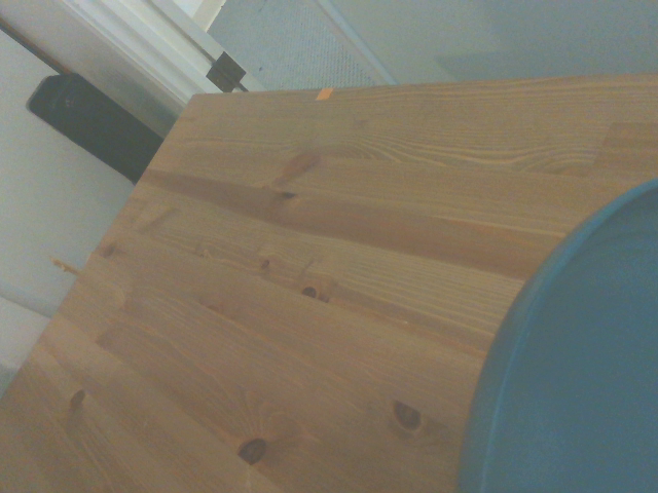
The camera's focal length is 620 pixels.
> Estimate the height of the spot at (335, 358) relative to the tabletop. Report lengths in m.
0.000
